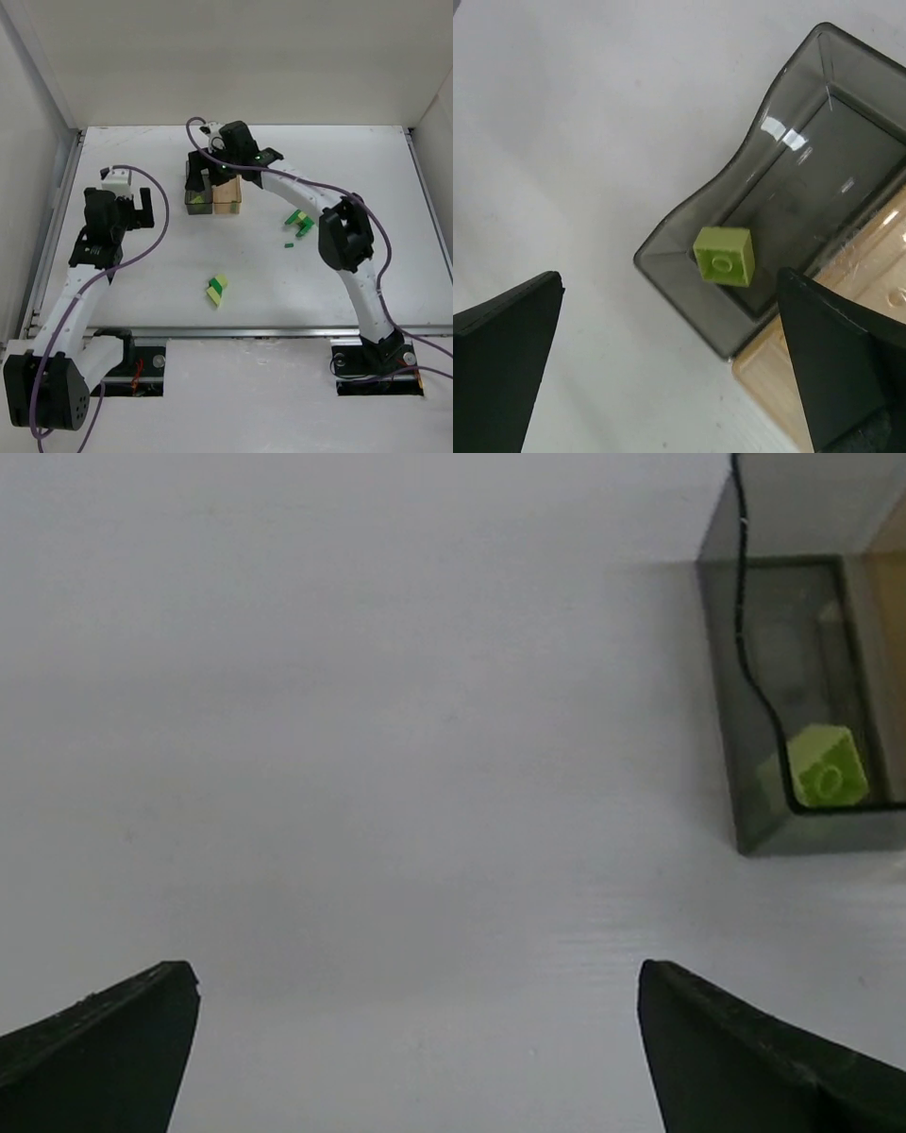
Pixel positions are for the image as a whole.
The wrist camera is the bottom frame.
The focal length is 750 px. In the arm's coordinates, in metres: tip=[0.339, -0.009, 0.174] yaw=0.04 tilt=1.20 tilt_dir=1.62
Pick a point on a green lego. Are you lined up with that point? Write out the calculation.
Green lego: at (824, 767)
Spot straight below the gripper: (446, 1056)
Error right in the image ≈ 0.159 m
Error up in the image ≈ 0.111 m
Image right, in the arm's axes = (cos(yaw), sin(yaw)) = (cos(0.04), sin(0.04)) = (0.999, 0.040)
Image up, in the arm's axes = (-sin(yaw), cos(yaw)) = (-0.040, 0.999)
Move = error right × image right + error up × image up = 0.159 × (0.999, 0.040) + 0.111 × (-0.040, 0.999) = (0.154, 0.117) m
Target = tip + move = (0.339, -0.009) + (0.154, 0.117) = (0.493, 0.108) m
Length of the move = √(0.154² + 0.117²) = 0.193 m
Lined up (within 0.02 m)? 0.193 ≥ 0.02, so no
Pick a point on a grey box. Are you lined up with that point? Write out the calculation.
Grey box: at (721, 675)
Spot straight below the gripper: (446, 1056)
Error right in the image ≈ 0.127 m
Error up in the image ≈ 0.164 m
Image right, in the arm's axes = (cos(yaw), sin(yaw)) = (cos(0.04), sin(0.04)) = (0.999, 0.040)
Image up, in the arm's axes = (-sin(yaw), cos(yaw)) = (-0.040, 0.999)
Move = error right × image right + error up × image up = 0.127 × (0.999, 0.040) + 0.164 × (-0.040, 0.999) = (0.120, 0.169) m
Target = tip + move = (0.339, -0.009) + (0.120, 0.169) = (0.459, 0.160) m
Length of the move = √(0.120² + 0.169²) = 0.207 m
Lined up (within 0.02 m)? 0.207 ≥ 0.02, so no
